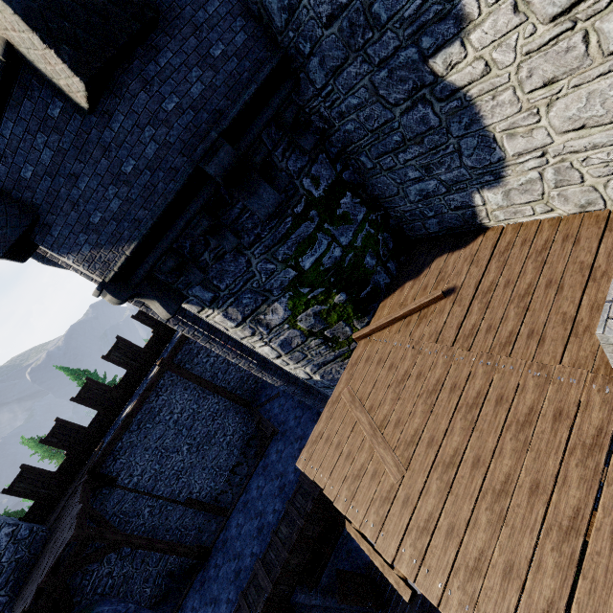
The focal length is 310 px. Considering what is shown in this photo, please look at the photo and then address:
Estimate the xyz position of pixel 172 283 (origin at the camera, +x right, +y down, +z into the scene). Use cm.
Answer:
(-274, -46, 628)

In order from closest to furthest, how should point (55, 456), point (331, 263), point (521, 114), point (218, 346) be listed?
point (521, 114) → point (331, 263) → point (218, 346) → point (55, 456)

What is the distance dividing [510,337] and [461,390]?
3.34 ft

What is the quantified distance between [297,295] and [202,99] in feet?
12.2

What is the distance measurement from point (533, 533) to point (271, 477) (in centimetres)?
1057

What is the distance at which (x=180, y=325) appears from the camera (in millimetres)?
8312

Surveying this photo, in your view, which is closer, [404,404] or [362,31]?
[362,31]

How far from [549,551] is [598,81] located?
484 centimetres

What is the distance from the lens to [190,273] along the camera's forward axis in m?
5.96

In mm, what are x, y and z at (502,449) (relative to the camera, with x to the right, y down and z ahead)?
(2355, 1722, 3686)

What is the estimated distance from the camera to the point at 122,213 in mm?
4805

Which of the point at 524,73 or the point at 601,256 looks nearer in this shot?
the point at 524,73

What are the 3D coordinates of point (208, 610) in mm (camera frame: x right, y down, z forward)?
(-3393, 10511, 10594)

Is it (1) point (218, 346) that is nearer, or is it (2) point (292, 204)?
(2) point (292, 204)

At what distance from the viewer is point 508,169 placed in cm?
462

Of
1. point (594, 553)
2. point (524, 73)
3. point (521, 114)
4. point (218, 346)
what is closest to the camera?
point (594, 553)

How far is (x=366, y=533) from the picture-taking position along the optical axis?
428cm

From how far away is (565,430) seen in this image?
133 inches

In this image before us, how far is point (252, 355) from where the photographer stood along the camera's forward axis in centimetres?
941

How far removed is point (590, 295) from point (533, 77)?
108 inches

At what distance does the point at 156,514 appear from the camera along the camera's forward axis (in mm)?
14133

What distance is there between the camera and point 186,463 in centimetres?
1468

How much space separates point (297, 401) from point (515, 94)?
12186 millimetres
